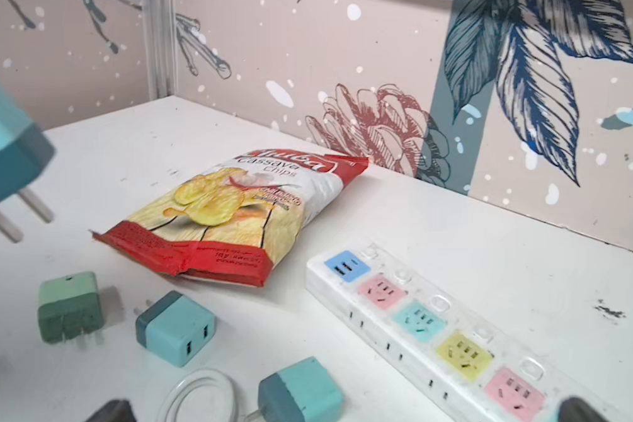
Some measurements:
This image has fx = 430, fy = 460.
Input: Where, right or left, would the power strip @ (500, 391) be in a left-right mirrored copy of the picture?
Output: left
Input: If the picture were rotated 90 degrees clockwise, would the teal plug @ (298, 393) appear below or above the power strip @ (500, 391)?
Output: above
